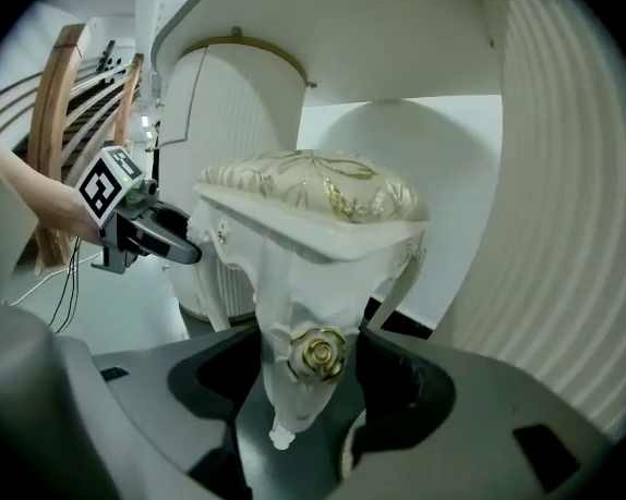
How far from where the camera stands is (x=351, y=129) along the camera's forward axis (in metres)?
0.50

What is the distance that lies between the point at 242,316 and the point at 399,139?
721 mm

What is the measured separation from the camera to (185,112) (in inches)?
8.70

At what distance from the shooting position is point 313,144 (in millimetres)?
623

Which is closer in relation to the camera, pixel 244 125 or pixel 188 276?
pixel 244 125

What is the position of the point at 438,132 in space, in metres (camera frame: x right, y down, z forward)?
(0.348, -0.323, 0.326)

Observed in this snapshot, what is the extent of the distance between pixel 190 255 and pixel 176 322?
41.3 centimetres

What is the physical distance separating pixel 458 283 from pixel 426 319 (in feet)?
0.51

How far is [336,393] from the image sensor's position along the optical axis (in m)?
0.30

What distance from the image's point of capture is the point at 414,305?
0.47m

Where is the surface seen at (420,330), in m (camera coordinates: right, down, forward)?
(0.356, 0.271, 0.462)

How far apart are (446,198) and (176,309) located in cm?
88.1

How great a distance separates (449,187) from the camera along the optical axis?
0.35 metres

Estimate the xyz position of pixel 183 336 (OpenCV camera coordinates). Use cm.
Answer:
(-38.0, 25.7, 38.2)

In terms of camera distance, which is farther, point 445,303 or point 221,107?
point 445,303

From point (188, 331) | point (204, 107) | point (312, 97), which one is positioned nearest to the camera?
point (204, 107)

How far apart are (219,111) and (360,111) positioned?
1.528 ft

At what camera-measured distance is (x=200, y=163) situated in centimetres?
27.4

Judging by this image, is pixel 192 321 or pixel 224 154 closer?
pixel 224 154

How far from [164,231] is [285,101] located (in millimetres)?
373

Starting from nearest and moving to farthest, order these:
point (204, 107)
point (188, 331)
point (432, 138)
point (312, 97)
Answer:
1. point (204, 107)
2. point (432, 138)
3. point (188, 331)
4. point (312, 97)

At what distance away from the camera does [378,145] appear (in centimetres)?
45.2

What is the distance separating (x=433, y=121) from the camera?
32.6cm
